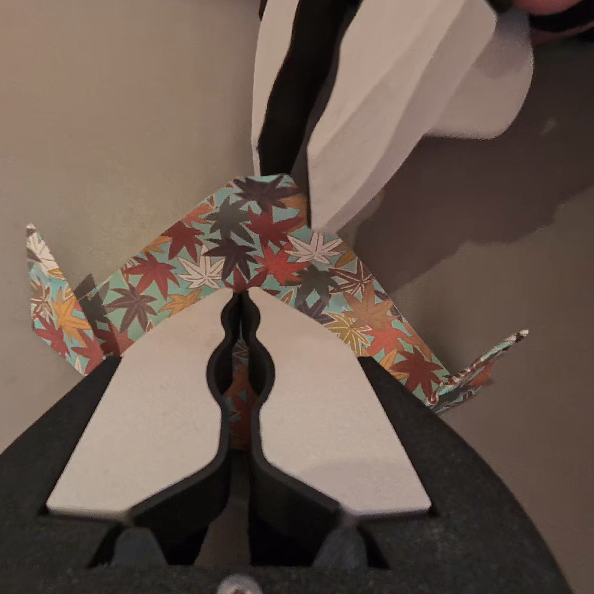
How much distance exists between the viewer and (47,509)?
0.183 ft

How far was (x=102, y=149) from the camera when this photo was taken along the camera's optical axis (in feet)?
0.499

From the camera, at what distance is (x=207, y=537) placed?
126mm

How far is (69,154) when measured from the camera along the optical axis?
0.150 metres

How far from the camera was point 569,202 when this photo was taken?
167 mm

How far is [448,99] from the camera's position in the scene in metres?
0.094

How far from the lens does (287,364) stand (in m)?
0.092

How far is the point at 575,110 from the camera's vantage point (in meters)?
0.175

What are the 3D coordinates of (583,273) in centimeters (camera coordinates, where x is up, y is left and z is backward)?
(0.7, -10.0, -16.1)

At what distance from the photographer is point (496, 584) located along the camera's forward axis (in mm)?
55
